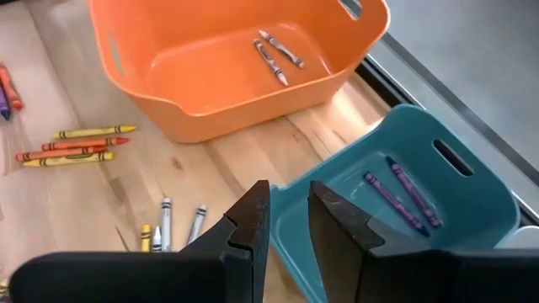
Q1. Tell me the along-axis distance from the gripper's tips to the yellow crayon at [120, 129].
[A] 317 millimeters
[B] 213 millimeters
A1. [B]

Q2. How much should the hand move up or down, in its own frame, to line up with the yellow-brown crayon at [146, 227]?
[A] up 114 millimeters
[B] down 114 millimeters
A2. [B]

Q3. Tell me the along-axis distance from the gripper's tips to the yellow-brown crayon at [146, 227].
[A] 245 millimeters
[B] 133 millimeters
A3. [B]

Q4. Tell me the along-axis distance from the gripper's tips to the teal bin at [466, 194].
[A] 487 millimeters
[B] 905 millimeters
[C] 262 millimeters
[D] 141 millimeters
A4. [D]

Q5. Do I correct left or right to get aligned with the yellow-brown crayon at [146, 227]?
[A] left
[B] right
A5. [A]

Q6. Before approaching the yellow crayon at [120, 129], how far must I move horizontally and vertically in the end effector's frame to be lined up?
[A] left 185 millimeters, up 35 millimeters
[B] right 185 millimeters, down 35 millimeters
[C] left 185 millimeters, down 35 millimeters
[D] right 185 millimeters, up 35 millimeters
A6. [C]

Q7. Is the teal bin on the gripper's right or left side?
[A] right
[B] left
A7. [A]

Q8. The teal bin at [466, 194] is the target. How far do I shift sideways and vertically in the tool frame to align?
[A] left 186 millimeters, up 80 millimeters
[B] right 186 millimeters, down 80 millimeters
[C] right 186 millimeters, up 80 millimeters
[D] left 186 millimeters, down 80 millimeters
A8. [B]

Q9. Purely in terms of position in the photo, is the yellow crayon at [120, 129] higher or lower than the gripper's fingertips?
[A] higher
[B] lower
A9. [A]

